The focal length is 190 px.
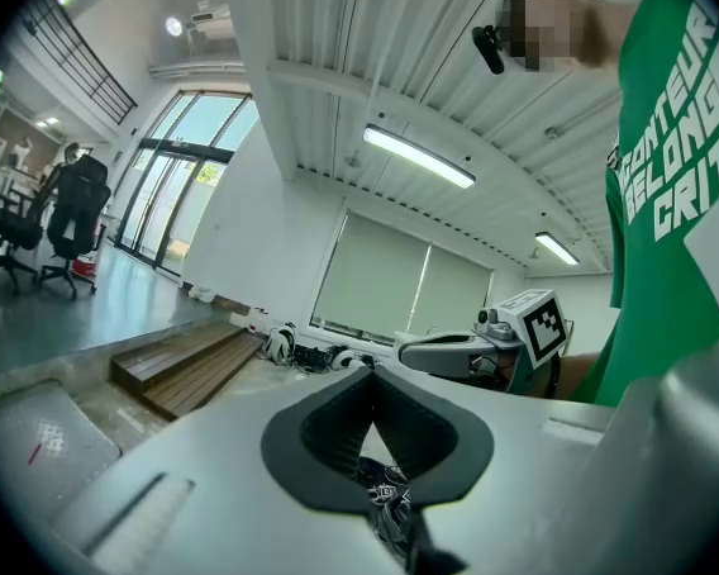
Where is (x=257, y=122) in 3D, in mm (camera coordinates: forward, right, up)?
(2780, -2058, 3200)

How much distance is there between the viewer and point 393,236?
346.0cm

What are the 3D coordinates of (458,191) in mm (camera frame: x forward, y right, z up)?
(2256, 1360, 1310)

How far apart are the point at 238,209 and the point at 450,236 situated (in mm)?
3918

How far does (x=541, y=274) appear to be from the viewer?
11.297 ft

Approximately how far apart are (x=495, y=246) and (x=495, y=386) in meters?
4.373

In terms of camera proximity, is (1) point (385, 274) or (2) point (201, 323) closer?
(2) point (201, 323)

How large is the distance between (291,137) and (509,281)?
5174 mm

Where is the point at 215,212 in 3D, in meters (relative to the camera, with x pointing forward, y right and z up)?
(2.758, -2.496, 1.261)

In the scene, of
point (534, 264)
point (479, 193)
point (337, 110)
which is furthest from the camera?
point (534, 264)

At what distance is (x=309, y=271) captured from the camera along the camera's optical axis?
3075 millimetres

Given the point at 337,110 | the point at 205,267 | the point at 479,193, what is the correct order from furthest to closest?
1. the point at 205,267
2. the point at 479,193
3. the point at 337,110

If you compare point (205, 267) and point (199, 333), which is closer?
point (199, 333)

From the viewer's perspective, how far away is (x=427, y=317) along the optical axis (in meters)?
3.620

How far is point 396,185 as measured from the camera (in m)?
2.662

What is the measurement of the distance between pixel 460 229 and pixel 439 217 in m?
0.570

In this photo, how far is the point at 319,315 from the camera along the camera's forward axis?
329.3cm

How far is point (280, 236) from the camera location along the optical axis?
2.964 m

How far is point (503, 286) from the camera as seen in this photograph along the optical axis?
3.790 meters

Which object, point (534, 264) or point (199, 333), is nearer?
point (199, 333)

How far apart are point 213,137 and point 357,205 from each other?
12.153ft

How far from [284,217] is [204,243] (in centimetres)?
147.5

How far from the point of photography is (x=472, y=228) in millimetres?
3116
